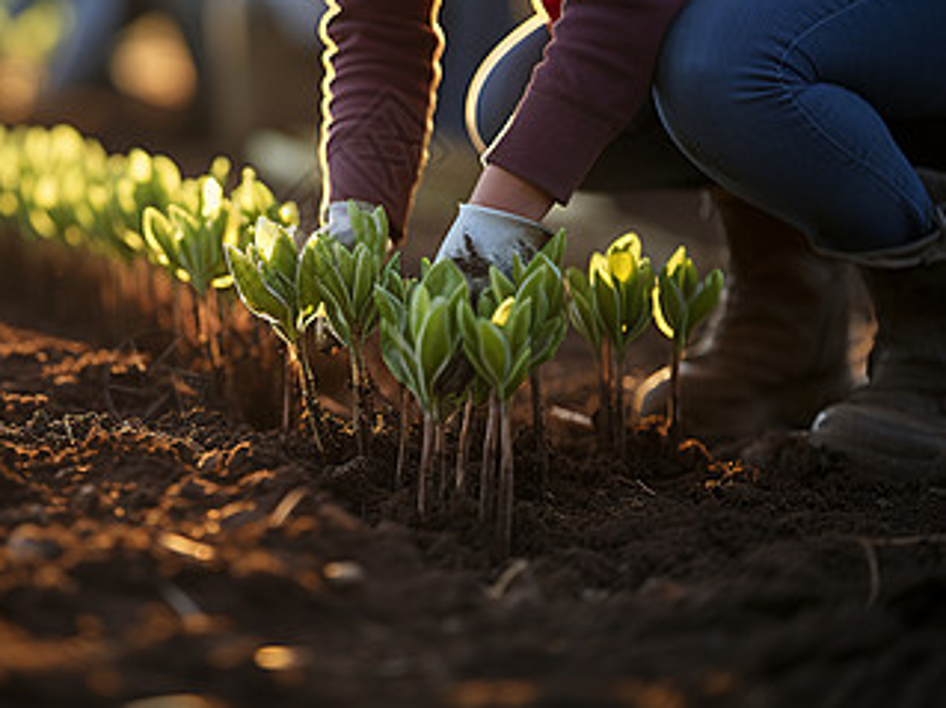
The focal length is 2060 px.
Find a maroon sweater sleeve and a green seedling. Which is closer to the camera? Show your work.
Maroon sweater sleeve: at (381, 54), depth: about 246.4 cm
Green seedling: at (502, 383), depth: about 201.6 cm
Comparison: 201.6 < 246.4
Closer: green seedling
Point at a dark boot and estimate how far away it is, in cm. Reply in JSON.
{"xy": [763, 336], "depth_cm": 262.1}
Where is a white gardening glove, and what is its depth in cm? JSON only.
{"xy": [490, 241], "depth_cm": 216.8}
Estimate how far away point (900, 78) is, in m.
2.33
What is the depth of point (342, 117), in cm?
245.7
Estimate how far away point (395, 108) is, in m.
2.45
